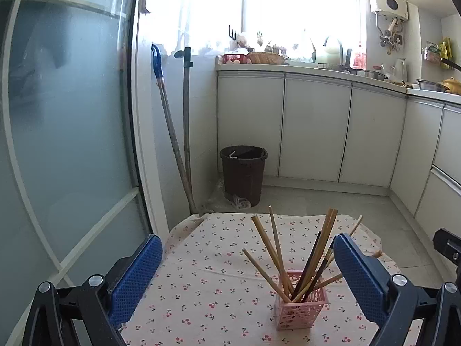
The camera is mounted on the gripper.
> To reach the pink basket @ (299, 315), which is stationary, would the dark bin @ (242, 162) move closer to the camera or farther from the camera?
[A] farther [B] closer
[B]
> Using the dark bin @ (242, 162) as the origin, is the pink basket @ (299, 315) up or down along the image's vertical axis?
[A] up [B] down
[B]
> In terms of width, is the dark bin @ (242, 162) smaller than 100 millimeters?
[A] Yes [B] No
[B]
